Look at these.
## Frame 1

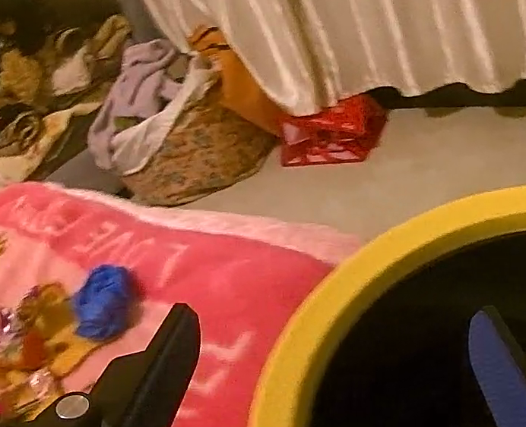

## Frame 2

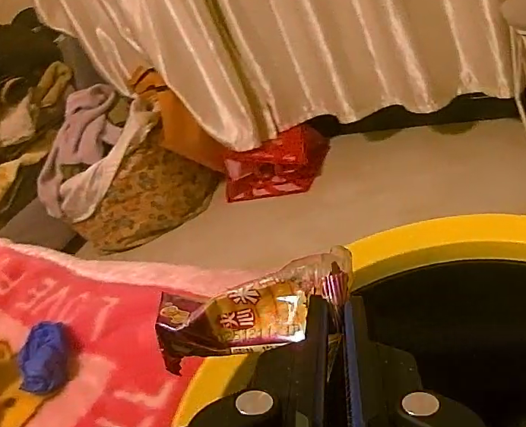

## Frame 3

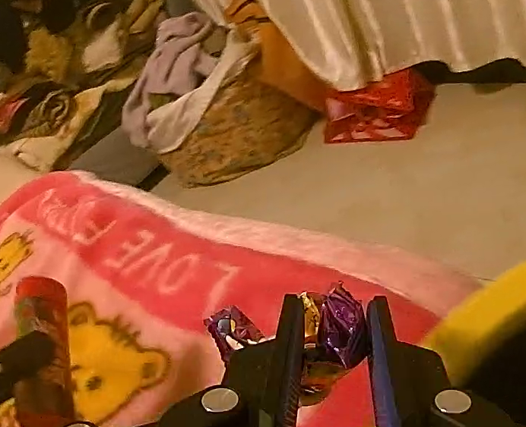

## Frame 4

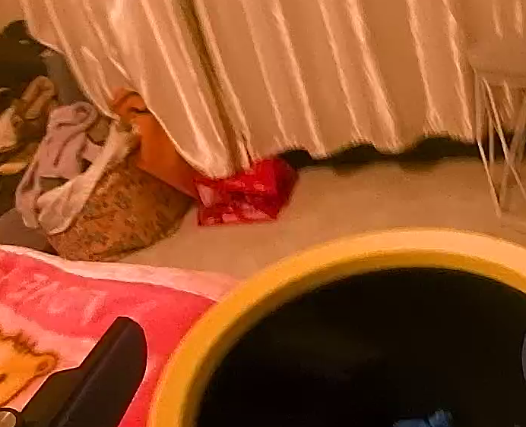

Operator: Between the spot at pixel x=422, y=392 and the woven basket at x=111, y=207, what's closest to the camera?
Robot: The spot at pixel x=422, y=392
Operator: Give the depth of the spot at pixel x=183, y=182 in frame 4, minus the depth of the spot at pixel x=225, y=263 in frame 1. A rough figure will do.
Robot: 127 centimeters
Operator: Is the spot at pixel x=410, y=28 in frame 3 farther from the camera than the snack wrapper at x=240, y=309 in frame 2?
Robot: Yes
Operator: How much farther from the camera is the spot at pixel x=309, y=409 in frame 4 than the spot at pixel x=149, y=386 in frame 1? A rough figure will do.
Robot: 27 centimeters
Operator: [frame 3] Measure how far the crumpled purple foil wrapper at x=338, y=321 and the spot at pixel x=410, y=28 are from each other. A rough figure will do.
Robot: About 134 centimeters
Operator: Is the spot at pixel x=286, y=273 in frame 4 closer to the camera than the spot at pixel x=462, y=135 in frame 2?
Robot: Yes
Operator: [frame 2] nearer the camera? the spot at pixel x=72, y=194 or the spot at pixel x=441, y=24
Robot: The spot at pixel x=441, y=24
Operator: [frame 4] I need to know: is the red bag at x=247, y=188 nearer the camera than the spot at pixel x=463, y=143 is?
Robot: No
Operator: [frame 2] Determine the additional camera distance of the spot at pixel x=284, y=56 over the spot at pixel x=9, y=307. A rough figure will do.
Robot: About 95 centimeters
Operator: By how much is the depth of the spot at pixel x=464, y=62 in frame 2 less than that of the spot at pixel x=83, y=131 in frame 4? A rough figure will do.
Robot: 42 centimeters
